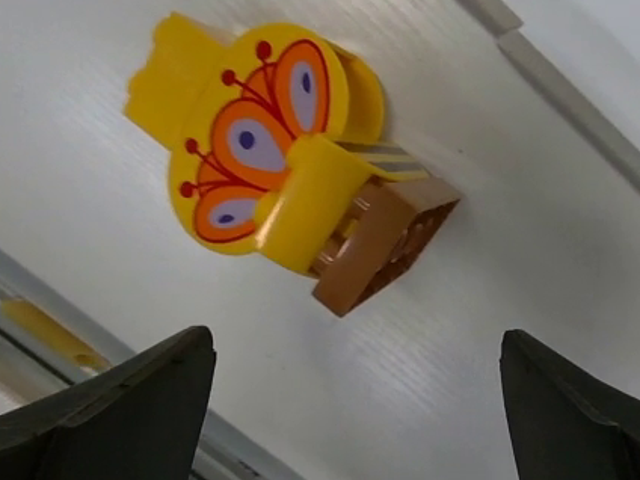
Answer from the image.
The orange brick at 387,234 — depth? (in centimeters) A rough figure will do.
13 cm
What's the distance from my viewpoint to the surface at 331,116? (in centimeters) A rough figure will do.
15 cm
From this vantage point, how far off is the table at 607,361? (in centimeters) A rough figure will do.
20 cm
For this image, is the yellow lego at 245,136 less than 40 cm away from the camera?
Yes
Along the viewing direction, how far away is the surface at 577,136? (in centimeters) A rough figure will do.
18 cm
Work out how far the surface at 513,18 is from the camera's viewpoint. (in centimeters) A rough figure will do.
17 cm
